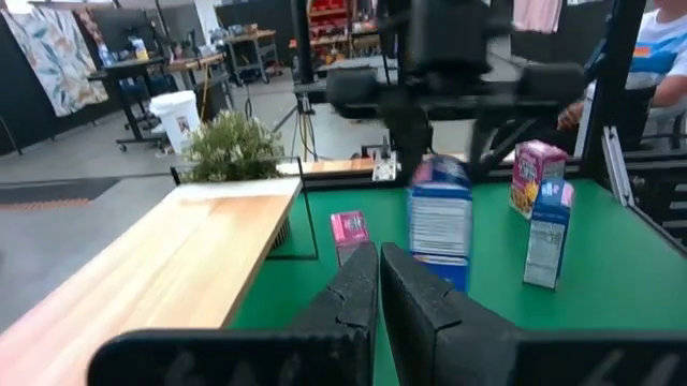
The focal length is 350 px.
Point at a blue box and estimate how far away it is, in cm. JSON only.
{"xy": [552, 207], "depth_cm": 40.6}
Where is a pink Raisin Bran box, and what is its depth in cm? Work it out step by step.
Pixel: (349, 228)
Endpoints: (335, 240), (367, 234)
Size in pixels = √((367 - 335)² + (240 - 234)²) = 33 px
Physical size ≈ 3.7 cm
Depth = focal length · physical size / size in pixels = 350 · 3.7 / 33 = 39.2 cm
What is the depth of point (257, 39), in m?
4.977
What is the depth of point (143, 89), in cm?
383.2
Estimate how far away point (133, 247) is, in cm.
38.9
